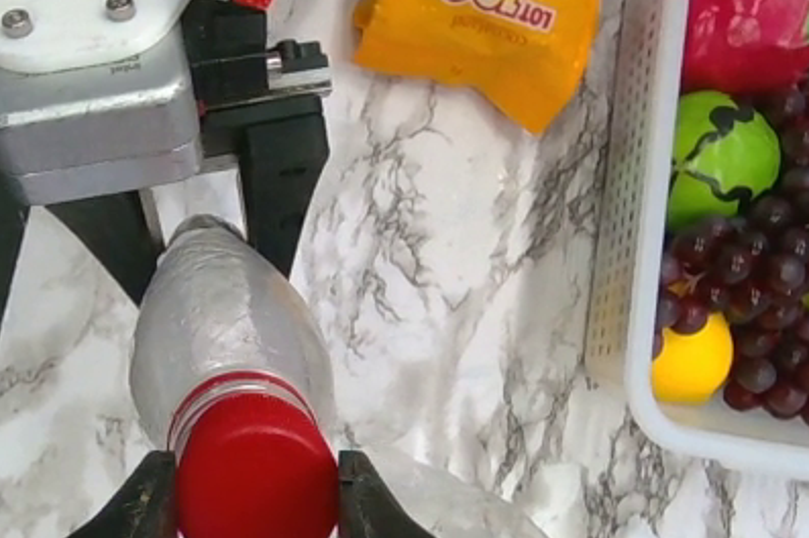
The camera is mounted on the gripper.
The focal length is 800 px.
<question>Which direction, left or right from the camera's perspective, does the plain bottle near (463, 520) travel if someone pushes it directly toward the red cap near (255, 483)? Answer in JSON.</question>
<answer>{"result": "left"}</answer>
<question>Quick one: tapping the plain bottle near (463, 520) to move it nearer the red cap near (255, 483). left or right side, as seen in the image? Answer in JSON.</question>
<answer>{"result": "right"}</answer>
